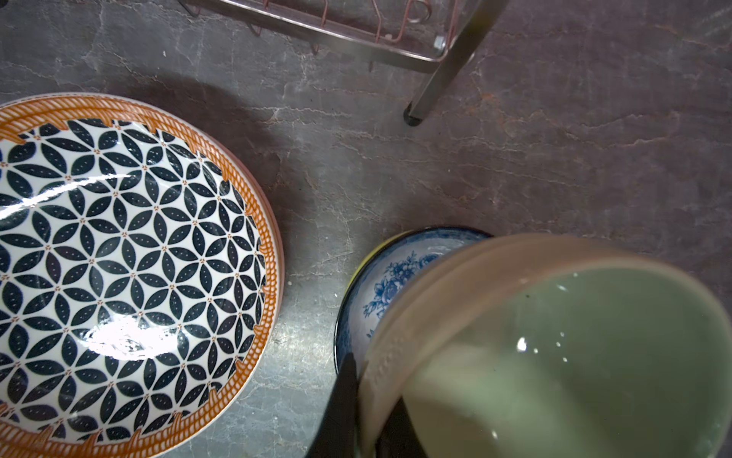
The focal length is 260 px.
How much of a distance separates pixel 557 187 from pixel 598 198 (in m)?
0.042

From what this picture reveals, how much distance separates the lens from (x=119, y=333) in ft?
0.583

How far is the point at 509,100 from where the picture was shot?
0.221m

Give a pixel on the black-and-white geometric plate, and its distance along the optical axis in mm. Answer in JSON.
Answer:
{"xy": [130, 269], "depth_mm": 178}

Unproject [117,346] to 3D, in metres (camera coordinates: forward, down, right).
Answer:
(0.178, 0.080, -0.169)

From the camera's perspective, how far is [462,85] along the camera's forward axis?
21.7 centimetres

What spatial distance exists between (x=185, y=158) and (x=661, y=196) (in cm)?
40.1

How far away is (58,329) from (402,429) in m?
0.240

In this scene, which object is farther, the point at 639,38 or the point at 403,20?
the point at 639,38

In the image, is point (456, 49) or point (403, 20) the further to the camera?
point (403, 20)

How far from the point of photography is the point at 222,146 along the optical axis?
16.1 centimetres

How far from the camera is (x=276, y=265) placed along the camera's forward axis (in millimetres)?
159

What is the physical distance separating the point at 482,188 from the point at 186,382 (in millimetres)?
263

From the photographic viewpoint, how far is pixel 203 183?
0.175 m

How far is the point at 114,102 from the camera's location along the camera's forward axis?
0.474ft

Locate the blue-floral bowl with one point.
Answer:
[392, 278]

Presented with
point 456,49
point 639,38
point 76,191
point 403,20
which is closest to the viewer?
point 456,49

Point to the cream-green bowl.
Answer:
(555, 357)

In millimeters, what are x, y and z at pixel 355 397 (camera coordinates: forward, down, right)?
(74, 47, -2)

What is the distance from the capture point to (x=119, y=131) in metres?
0.159
